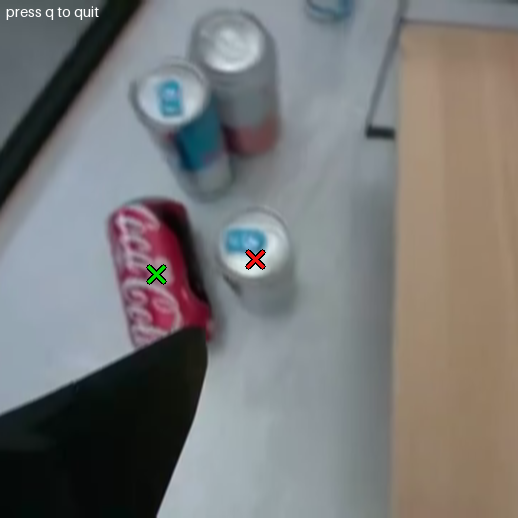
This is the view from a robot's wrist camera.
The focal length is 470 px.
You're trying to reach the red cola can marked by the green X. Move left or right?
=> left
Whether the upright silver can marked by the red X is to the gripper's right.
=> No
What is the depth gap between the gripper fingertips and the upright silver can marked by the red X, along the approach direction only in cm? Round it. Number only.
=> 17
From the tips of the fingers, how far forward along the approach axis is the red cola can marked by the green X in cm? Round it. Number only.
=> 22
